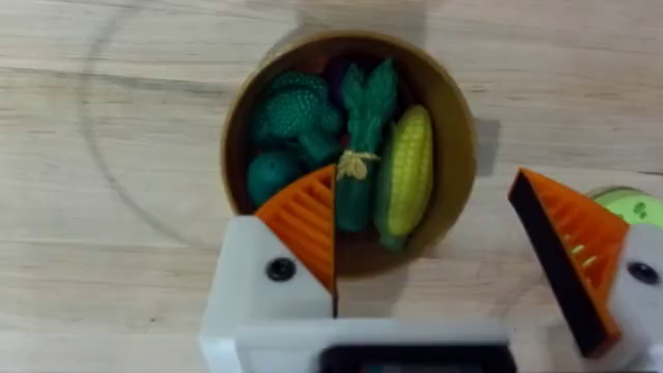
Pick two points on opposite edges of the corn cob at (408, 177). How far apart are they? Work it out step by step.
True size ≈ 3.6 cm
Opposite edges: (378, 174), (432, 180)
Apparent size = √((432 − 378)² + (180 − 174)²) = 54 px
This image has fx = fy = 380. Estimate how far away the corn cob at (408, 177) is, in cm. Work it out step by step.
Distance = focal length × true size / apparent size = 380 × 3.6 / 54 = 25.3 cm
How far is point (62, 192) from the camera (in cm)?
29.6
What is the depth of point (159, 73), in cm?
28.5
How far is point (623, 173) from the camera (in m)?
0.317
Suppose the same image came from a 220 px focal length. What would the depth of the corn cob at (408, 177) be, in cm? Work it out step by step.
Distance = focal length × true size / apparent size = 220 × 3.6 / 54 = 14.7 cm
